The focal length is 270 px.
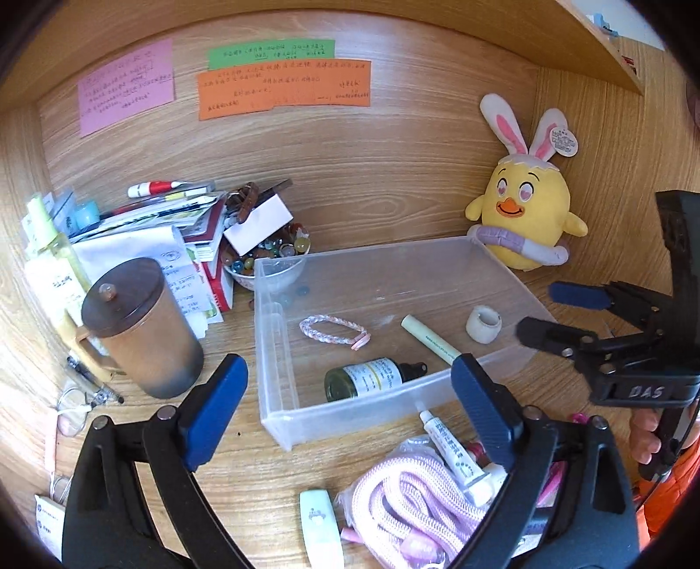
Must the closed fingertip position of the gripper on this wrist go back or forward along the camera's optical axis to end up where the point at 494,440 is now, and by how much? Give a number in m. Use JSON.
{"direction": "back", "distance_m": 0.065}

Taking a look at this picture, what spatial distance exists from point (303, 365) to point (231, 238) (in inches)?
6.05

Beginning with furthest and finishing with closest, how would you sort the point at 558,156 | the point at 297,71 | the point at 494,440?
1. the point at 558,156
2. the point at 297,71
3. the point at 494,440

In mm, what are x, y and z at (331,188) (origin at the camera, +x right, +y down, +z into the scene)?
(-24, -128, 349)

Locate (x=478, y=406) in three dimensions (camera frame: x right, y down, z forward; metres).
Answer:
(0.046, 0.044, 0.080)

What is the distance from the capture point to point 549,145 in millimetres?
289

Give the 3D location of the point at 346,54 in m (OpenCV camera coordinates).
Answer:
(-0.003, -0.274, 0.236)

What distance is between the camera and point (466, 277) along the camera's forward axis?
33.2cm

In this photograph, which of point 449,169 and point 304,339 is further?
point 449,169

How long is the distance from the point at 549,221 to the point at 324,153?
12.73 inches

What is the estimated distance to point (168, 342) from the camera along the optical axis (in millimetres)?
184

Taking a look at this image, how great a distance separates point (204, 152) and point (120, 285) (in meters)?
0.192

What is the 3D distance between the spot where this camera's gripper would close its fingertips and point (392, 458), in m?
0.093

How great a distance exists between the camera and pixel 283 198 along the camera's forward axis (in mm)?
337

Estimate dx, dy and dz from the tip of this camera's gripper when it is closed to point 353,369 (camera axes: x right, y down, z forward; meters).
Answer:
(0.003, 0.030, 0.063)

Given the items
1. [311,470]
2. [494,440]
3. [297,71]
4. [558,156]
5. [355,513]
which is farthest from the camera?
[558,156]

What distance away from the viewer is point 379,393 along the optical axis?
0.156 metres

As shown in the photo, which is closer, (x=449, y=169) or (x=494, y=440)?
(x=494, y=440)

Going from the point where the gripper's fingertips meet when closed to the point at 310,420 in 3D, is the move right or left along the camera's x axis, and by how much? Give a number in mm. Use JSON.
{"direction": "left", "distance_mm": 24}

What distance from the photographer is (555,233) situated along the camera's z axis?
297 millimetres

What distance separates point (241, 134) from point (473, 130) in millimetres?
339

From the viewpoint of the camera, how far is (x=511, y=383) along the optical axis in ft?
0.756

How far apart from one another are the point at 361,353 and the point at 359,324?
0.125 feet

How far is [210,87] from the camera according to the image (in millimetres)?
216

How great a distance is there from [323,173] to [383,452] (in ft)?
1.065

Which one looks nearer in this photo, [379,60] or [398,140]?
[379,60]

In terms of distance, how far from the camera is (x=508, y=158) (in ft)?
1.081
